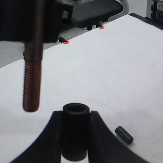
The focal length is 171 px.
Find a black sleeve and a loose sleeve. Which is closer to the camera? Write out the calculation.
Black sleeve: pixel (75, 131), depth ≈ 10.4 cm
Loose sleeve: pixel (124, 134), depth ≈ 33.5 cm
Depths: 10.4 < 33.5
Answer: black sleeve
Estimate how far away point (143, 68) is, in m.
0.474
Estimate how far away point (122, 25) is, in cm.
67.4
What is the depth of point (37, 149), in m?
0.072
